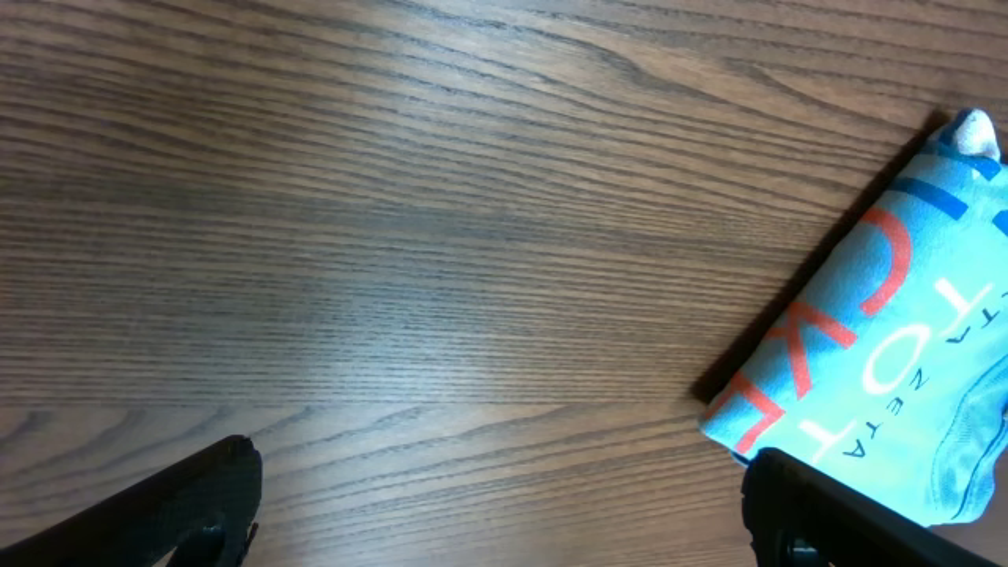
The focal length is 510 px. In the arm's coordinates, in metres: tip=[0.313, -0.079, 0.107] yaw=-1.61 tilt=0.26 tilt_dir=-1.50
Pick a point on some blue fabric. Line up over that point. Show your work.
Blue fabric: pixel (870, 385)
Going straight down, the gripper lands at: (427, 248)
Offset right in the picture ≈ 0.200 m
Offset up in the picture ≈ -0.072 m
Picture right, in the arm's axes = (cos(yaw), sin(yaw)) = (cos(-1.61), sin(-1.61)) = (-0.039, -0.999)
Picture up, in the arm's axes = (-sin(yaw), cos(yaw)) = (0.999, -0.039)
Move = offset right × picture right + offset up × picture up = 0.200 × (-0.039, -0.999) + (-0.072) × (0.999, -0.039) = (-0.080, -0.197) m
Target = tip + move = (0.313, -0.079) + (-0.080, -0.197) = (0.233, -0.276) m
Length of the move = √((-0.080)² + (-0.197)²) = 0.213 m
Lined up before moving (within 0.02 m)? 0.213 ≥ 0.02, so no
